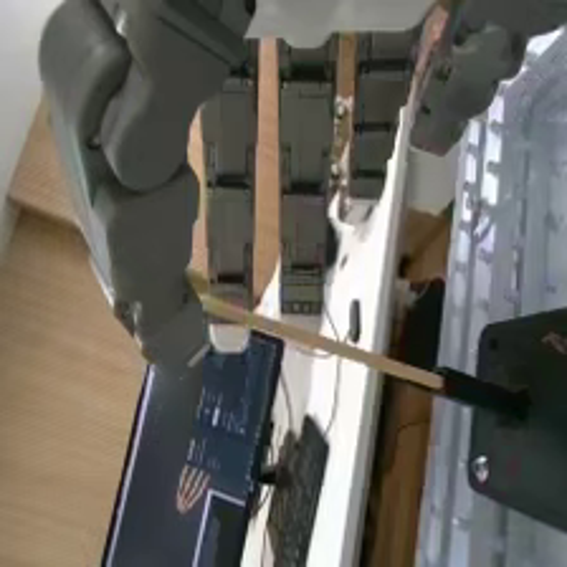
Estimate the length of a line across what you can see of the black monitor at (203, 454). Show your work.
Actual span ≈ 31.5 cm
Opposite edges: (133, 438), (259, 468)
Span in the image = √((259 − 133)² + (468 − 438)²) = 130 px
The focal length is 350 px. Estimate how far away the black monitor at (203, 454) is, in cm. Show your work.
Depth = focal length × actual span / span in the image = 350 × 31.5 / 130 = 84.8 cm
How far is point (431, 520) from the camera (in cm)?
23.8
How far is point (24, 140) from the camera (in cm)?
252.4
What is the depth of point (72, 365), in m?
2.412
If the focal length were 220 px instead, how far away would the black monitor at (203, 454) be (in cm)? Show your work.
Depth = focal length × actual span / span in the image = 220 × 31.5 / 130 = 53.3 cm
